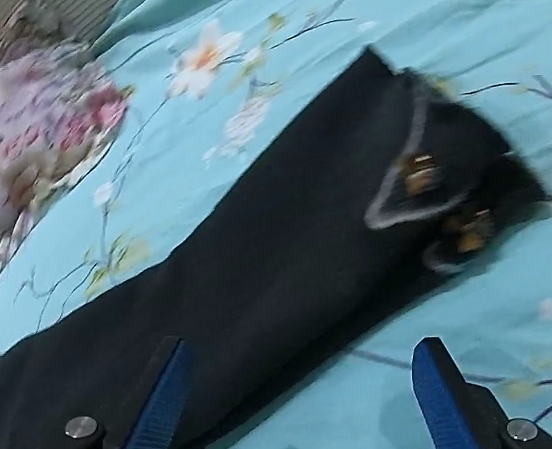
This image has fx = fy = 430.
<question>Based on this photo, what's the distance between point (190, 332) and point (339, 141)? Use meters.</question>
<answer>About 0.112 meters apart.</answer>
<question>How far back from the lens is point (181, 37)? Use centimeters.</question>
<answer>Its depth is about 45.9 centimeters.</answer>
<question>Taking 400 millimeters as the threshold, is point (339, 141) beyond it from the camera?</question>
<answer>No.</answer>
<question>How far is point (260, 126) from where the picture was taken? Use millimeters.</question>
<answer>Around 280 millimeters.</answer>
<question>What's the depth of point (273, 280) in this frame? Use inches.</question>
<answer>About 6.7 inches.</answer>
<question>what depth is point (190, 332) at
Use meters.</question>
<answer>Its depth is about 0.198 meters.</answer>
